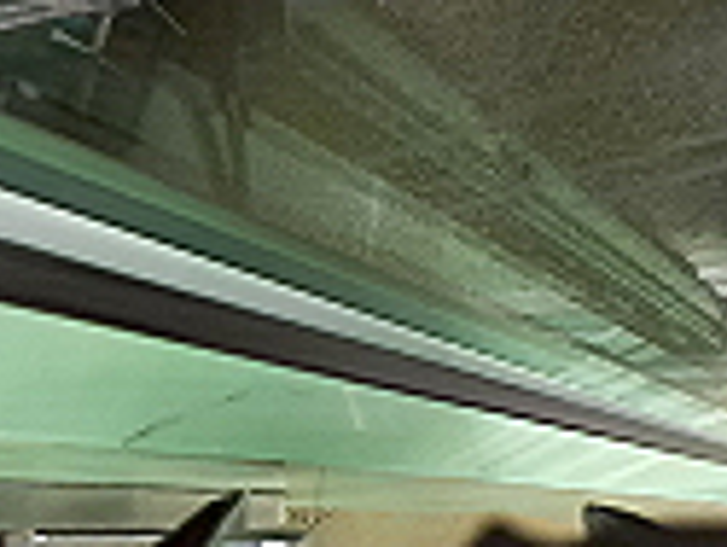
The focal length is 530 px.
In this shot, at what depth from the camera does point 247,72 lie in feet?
0.515

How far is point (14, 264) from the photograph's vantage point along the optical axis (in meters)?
0.154

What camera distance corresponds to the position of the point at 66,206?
0.158m

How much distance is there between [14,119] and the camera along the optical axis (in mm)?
138

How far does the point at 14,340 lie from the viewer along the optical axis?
168 mm

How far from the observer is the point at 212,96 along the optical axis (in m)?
0.158

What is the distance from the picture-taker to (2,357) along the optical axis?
17.6cm

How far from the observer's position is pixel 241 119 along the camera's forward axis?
0.166m

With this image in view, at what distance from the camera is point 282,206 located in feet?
0.599
